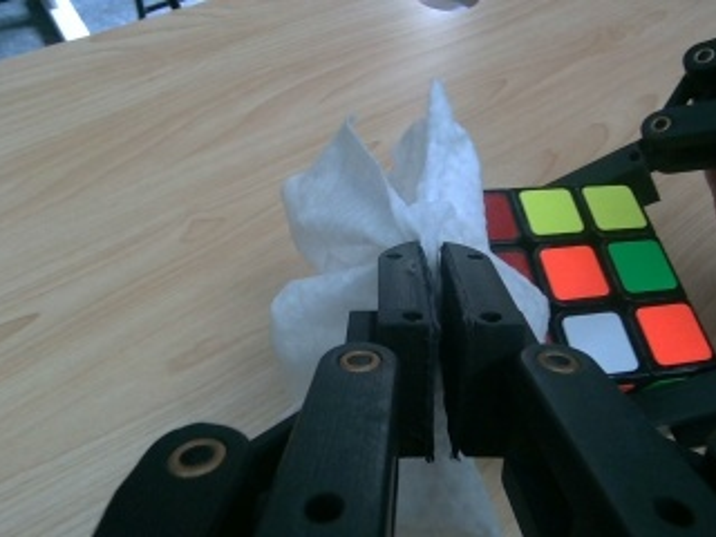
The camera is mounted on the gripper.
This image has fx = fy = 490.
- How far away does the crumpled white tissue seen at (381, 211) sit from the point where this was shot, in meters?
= 0.108
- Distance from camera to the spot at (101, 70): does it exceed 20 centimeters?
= yes
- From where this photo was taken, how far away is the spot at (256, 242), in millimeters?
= 224
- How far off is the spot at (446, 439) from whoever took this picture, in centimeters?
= 8.7
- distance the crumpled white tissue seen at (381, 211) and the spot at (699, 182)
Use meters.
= 0.223
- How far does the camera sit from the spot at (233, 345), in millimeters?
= 195
